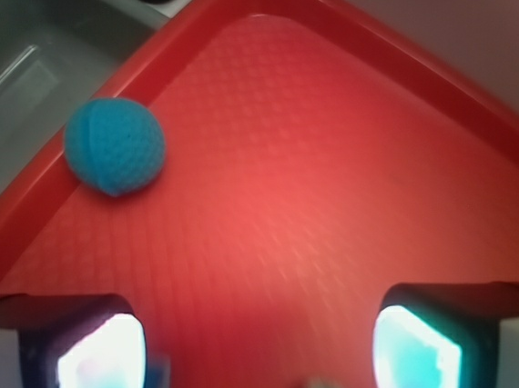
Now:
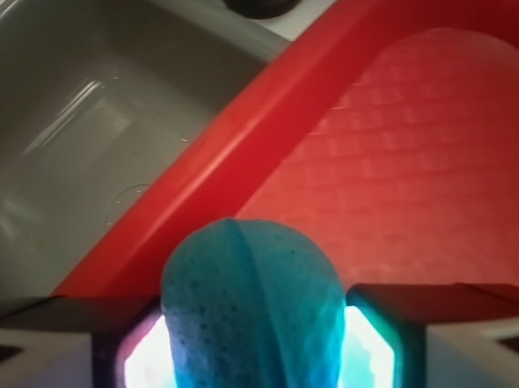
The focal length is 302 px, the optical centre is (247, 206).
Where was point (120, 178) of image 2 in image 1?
[58, 117]
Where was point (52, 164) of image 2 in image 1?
[1, 110]
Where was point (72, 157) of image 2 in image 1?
[18, 104]
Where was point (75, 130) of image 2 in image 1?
[18, 83]
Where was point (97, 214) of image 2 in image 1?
[42, 144]
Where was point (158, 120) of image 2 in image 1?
[85, 73]
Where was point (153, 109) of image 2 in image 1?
[81, 66]
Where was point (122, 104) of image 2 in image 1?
[56, 63]
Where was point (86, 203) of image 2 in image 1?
[32, 137]
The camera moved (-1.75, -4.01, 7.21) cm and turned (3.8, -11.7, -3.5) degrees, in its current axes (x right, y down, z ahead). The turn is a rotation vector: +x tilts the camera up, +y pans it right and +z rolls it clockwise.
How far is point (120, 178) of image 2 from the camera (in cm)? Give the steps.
Match in image 1: (58, 117)
Lens distortion: too large to triangulate
Depth by eye ≈ 15.7 cm
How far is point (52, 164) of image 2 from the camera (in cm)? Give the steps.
Match in image 1: (1, 110)
Lens distortion: too large to triangulate
Depth by eye ≈ 16.5 cm
